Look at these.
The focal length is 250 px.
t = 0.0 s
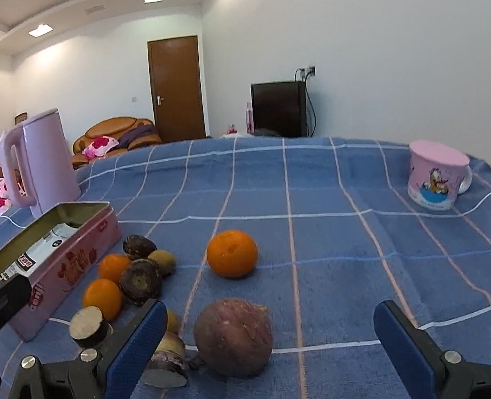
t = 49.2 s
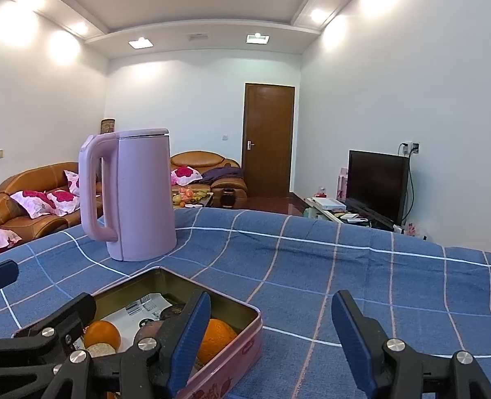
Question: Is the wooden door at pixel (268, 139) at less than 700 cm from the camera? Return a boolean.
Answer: True

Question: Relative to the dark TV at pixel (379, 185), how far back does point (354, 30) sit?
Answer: 46.5 cm

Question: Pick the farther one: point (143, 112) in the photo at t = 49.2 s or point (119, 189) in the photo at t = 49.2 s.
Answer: Point (143, 112) in the photo at t = 49.2 s

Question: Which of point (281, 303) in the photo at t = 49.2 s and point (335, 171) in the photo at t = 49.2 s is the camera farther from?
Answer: Point (335, 171) in the photo at t = 49.2 s

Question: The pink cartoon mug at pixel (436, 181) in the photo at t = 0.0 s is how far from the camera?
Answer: 28.1 cm

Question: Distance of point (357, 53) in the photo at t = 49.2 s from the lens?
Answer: 206.4 cm

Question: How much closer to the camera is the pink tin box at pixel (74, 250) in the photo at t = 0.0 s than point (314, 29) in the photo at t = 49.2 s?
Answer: 276.6 cm

